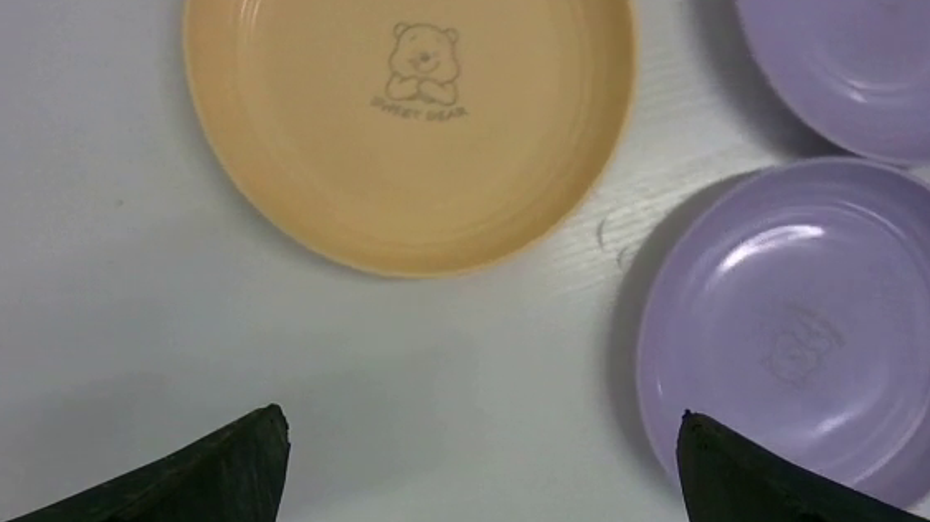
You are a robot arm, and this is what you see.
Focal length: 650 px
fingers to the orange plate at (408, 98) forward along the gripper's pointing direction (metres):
0.206
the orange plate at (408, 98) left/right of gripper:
left
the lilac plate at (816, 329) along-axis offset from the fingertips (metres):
0.149
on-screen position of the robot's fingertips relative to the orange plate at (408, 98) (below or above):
below
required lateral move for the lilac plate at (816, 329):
right
